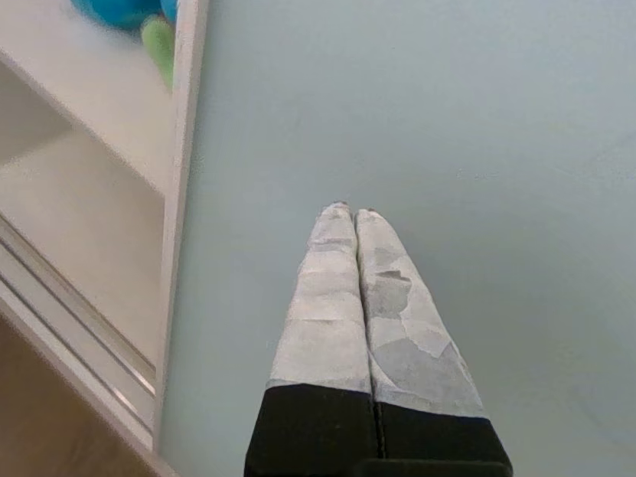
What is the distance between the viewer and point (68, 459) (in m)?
0.796

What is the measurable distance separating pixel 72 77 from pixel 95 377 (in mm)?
514

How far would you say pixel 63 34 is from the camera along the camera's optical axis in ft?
1.784

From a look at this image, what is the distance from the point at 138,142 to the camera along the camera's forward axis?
493mm

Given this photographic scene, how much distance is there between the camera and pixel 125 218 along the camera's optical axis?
3.216ft

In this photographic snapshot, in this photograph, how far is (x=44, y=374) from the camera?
85.4 centimetres

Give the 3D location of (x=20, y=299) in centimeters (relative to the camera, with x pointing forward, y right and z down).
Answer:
(84.1, -52.2, 10.7)

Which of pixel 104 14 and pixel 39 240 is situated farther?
pixel 39 240

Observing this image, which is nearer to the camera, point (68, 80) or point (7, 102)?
point (68, 80)

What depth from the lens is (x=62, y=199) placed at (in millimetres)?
960

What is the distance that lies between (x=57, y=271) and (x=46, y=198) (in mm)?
161

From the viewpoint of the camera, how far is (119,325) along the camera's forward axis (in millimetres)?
865

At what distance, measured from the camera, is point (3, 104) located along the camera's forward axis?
86.5cm

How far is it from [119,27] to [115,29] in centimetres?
1.7

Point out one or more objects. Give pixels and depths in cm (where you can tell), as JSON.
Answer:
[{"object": "door panel", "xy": [501, 125]}, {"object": "green toy", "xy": [160, 44], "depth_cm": 49.1}, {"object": "shelves", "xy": [73, 64], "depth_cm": 52.3}]

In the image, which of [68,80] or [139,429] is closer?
[68,80]

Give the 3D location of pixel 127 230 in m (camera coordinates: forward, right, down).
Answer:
(0.967, -0.379, -0.015)

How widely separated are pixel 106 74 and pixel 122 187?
0.522 m
